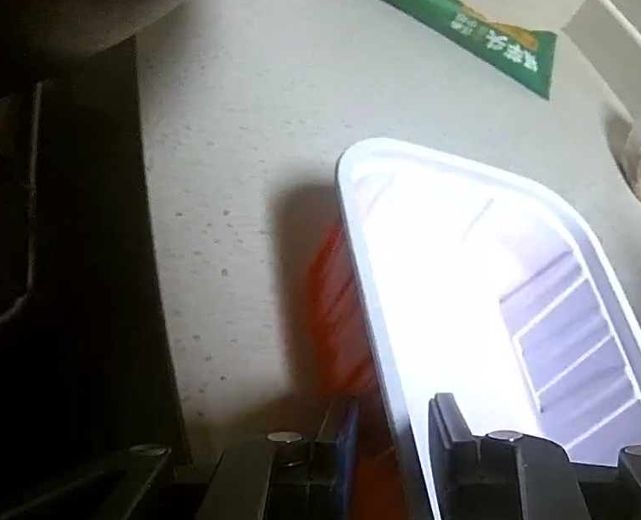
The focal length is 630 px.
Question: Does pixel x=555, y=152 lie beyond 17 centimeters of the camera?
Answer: yes

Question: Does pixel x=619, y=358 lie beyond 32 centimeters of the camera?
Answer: no

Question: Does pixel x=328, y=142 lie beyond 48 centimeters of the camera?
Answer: no

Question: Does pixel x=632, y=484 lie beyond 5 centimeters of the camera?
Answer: yes

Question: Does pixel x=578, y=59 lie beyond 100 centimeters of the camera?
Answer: no

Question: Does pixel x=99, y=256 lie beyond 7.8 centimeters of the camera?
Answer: yes

